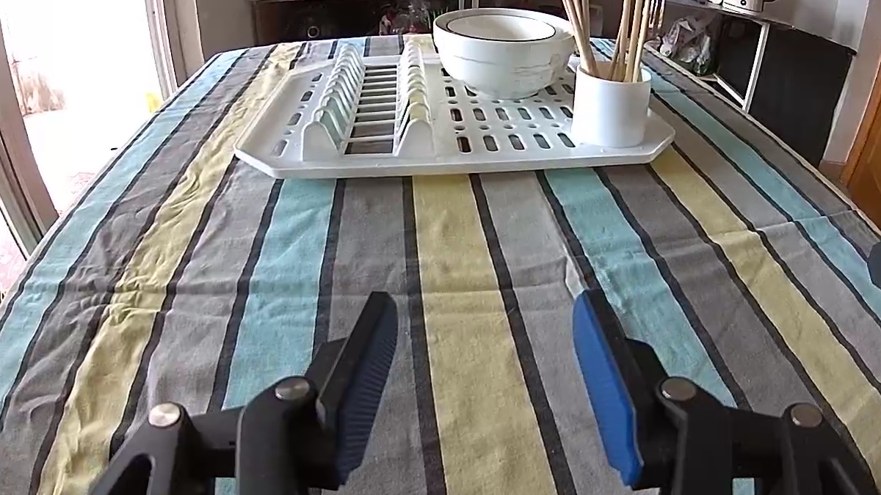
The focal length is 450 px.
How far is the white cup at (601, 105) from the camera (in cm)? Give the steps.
Actual size ≈ 6.6 cm
Edges: (573, 103), (648, 110)
Size in the image = √((648 − 573)² + (110 − 103)²) = 75 px
Depth = focal length × actual size / size in the image = 450 × 6.6 / 75 = 39.6 cm
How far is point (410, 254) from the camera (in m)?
0.27
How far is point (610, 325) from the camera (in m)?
0.10
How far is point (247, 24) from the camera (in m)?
1.27
